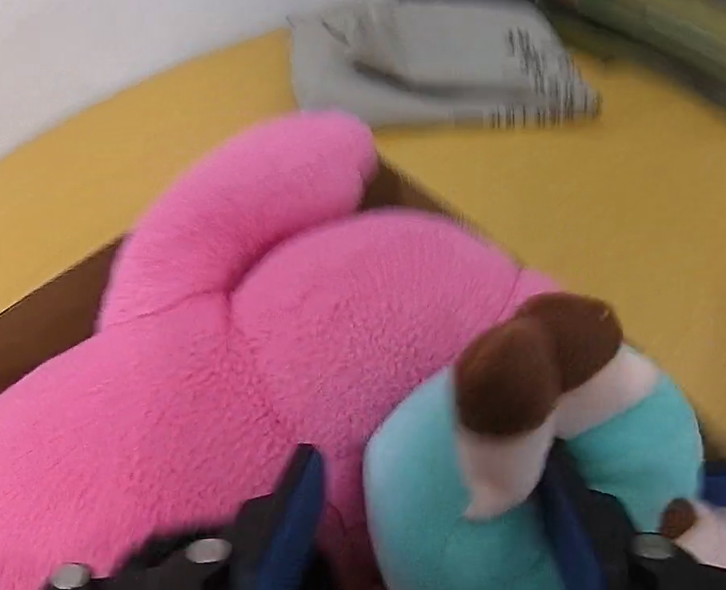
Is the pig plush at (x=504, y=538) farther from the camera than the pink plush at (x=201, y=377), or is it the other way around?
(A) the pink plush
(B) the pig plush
(A) the pink plush
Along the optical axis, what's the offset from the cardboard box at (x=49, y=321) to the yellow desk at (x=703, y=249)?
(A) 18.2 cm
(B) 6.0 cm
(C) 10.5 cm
(C) 10.5 cm
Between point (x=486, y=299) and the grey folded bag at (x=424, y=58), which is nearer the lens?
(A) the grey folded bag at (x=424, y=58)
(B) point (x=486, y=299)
(B) point (x=486, y=299)
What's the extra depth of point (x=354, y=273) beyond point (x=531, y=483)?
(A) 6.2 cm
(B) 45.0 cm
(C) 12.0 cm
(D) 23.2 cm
(A) 6.2 cm
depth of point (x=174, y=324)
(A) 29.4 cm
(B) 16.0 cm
(B) 16.0 cm
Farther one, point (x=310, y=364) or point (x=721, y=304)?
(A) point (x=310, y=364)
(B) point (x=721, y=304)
(B) point (x=721, y=304)
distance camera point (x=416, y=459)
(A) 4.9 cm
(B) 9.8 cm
(B) 9.8 cm
